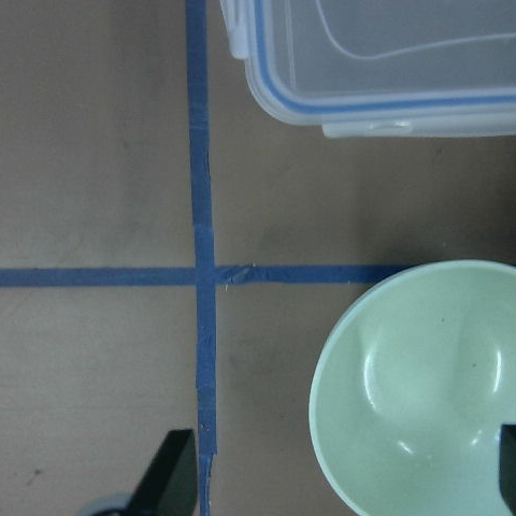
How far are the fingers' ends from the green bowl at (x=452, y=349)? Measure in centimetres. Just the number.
13.3

